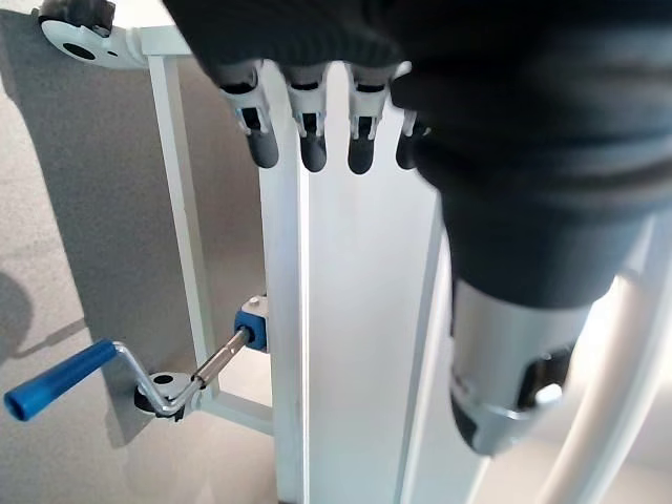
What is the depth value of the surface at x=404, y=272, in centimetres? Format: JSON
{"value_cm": 25.9}
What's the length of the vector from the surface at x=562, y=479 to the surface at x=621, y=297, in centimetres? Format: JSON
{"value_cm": 19.1}
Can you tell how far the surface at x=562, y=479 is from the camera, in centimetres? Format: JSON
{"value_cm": 30.7}
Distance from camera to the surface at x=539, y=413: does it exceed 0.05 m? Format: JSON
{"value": true}
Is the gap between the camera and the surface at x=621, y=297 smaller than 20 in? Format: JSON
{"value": true}
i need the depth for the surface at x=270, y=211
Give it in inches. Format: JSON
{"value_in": 12.7}
